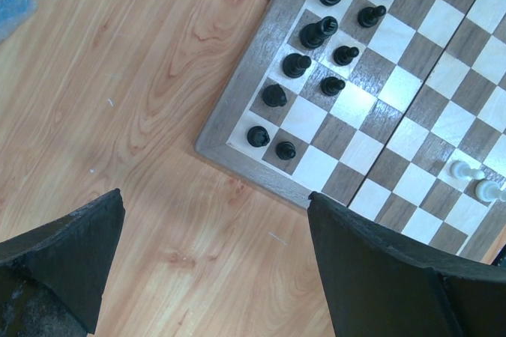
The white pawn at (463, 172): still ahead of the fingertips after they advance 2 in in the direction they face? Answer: Yes
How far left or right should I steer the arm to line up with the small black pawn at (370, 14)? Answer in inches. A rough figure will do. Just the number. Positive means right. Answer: 5
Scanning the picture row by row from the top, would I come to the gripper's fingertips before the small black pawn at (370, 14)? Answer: No
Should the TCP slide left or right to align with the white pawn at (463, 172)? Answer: right
